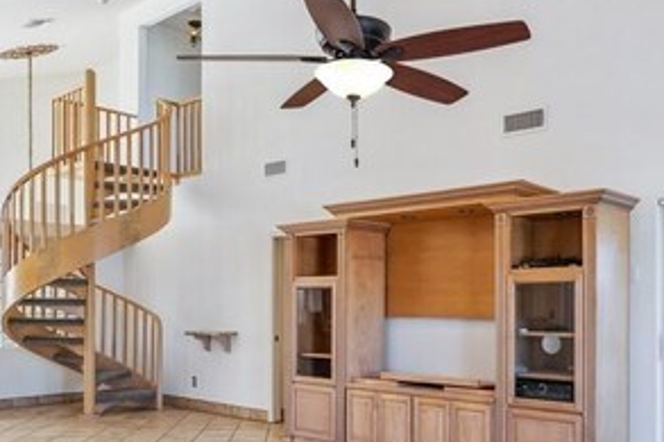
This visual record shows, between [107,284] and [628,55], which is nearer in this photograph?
[628,55]

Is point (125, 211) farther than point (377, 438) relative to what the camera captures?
Yes

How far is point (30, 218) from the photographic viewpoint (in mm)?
7975

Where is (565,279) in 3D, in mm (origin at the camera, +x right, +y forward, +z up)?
(1634, 5168, -424)

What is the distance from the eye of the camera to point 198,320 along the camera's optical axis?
29.2 feet

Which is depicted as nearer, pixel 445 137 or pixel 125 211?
pixel 445 137

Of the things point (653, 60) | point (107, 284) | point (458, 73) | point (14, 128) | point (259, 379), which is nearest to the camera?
point (653, 60)

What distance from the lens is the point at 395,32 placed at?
7.19m

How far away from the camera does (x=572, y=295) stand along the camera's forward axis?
5178 mm

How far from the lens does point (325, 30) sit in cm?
382

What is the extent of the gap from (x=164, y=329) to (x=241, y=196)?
2135mm

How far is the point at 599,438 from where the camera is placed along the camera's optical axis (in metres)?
4.88

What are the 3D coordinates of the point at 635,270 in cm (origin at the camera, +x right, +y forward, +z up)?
(222, 541, -38)

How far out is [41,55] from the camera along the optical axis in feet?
36.9

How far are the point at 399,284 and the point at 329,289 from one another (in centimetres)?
65

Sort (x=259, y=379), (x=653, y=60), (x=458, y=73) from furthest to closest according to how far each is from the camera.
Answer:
(x=259, y=379) > (x=458, y=73) > (x=653, y=60)

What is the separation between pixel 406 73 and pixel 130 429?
16.3 ft

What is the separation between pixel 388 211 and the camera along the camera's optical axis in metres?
6.30

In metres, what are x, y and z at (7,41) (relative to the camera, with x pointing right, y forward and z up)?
(-4.30, 10.24, 2.33)

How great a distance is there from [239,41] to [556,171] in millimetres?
4405

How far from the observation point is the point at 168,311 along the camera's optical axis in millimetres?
9325

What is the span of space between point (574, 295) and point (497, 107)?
186 cm

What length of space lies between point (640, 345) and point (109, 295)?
6330mm
